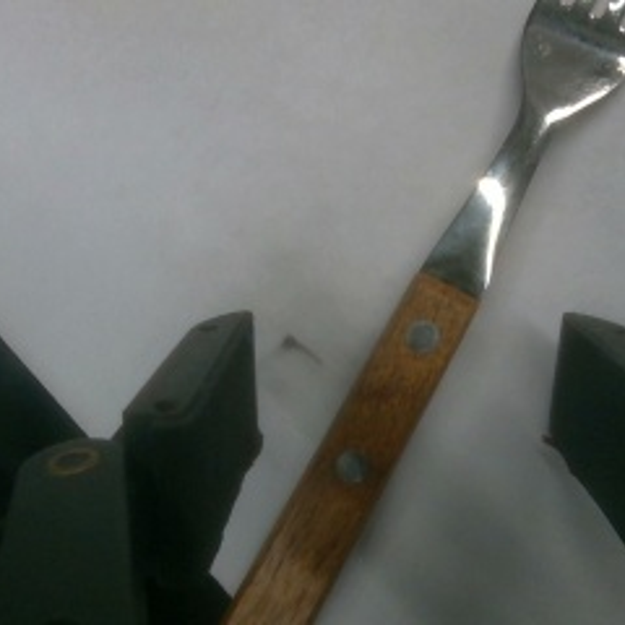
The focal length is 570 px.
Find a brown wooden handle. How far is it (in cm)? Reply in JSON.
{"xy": [319, 527], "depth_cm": 10.5}
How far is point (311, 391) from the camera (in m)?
0.119
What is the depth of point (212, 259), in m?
0.123
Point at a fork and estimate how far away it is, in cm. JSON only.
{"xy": [587, 35], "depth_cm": 11.5}
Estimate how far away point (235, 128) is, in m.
0.124
